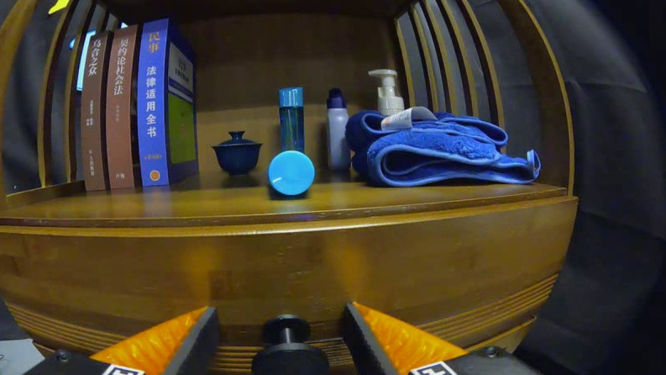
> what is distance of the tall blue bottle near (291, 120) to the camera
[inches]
15.0 in
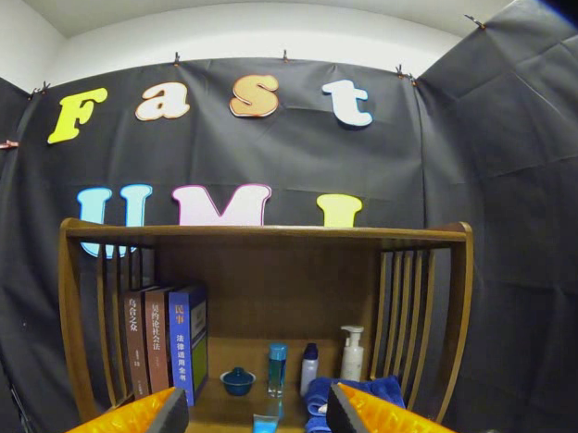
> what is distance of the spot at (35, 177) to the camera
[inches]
39.4 in
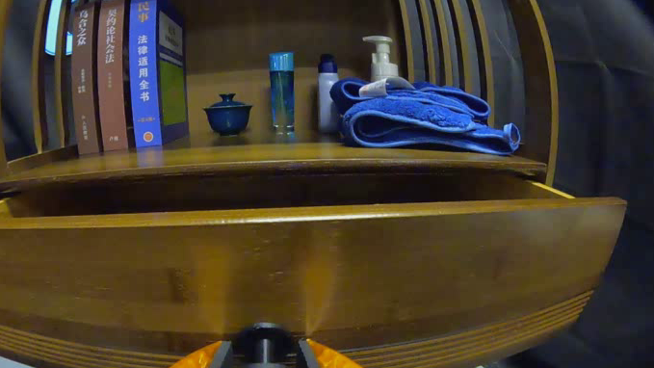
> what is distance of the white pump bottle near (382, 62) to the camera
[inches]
19.0 in
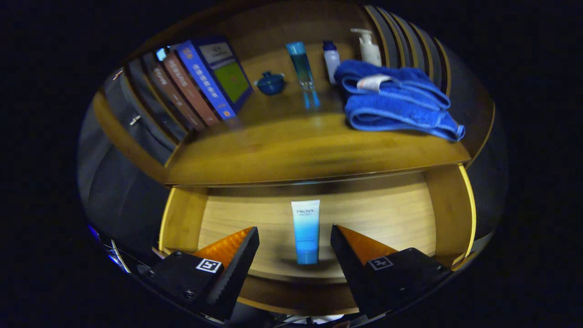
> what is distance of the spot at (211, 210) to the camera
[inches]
11.3 in
